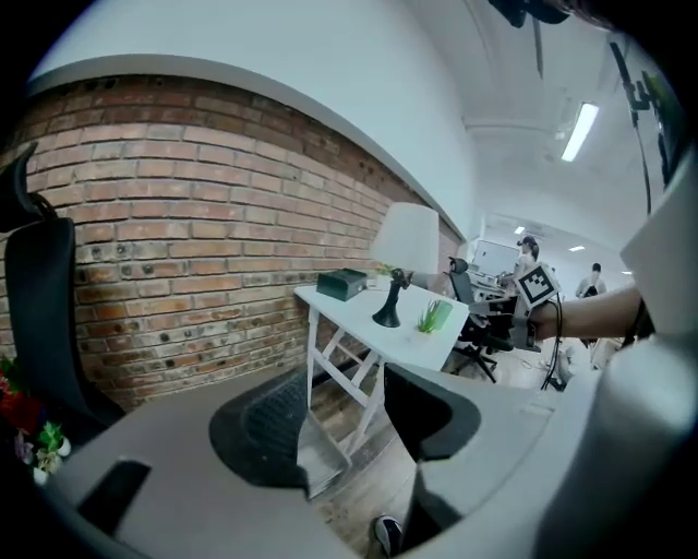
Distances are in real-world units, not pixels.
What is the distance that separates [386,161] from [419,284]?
1.183m

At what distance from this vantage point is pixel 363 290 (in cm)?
82.4

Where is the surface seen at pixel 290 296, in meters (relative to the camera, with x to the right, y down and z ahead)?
(-0.260, 0.061, 0.717)

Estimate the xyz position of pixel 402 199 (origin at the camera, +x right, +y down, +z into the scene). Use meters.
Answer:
(0.398, -0.611, 1.099)

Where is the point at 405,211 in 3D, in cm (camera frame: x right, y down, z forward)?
(15.2, -19.2, 41.0)

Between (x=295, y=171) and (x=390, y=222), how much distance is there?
0.432 meters

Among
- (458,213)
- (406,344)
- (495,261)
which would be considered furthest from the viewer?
(495,261)

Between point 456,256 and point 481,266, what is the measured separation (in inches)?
58.34

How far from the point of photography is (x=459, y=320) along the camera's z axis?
64.6cm

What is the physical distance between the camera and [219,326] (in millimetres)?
524

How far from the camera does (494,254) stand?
3.505 m

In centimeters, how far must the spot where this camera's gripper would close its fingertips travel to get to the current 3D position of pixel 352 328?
37.3

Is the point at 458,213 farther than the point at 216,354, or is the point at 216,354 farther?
the point at 458,213

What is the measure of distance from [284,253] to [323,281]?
0.195 meters

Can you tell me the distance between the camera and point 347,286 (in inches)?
24.88

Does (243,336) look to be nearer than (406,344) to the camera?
No

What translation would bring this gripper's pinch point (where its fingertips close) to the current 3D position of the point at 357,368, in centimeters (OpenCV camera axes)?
(6.5, 67.3, 119.5)

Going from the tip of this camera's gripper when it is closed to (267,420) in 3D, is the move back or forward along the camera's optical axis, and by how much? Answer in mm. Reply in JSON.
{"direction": "back", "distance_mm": 46}

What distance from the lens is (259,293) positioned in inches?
23.91

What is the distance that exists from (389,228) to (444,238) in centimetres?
212.7

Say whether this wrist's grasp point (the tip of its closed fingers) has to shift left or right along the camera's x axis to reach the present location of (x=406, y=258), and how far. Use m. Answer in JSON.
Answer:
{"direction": "right", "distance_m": 0.139}

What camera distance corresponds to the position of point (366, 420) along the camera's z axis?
0.483m

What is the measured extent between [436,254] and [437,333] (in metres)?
0.273

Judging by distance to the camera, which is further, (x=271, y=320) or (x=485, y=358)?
(x=485, y=358)

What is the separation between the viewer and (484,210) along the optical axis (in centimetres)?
259.2

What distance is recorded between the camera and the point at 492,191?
2380 millimetres

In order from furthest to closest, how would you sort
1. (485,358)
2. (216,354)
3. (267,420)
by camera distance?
(485,358)
(216,354)
(267,420)
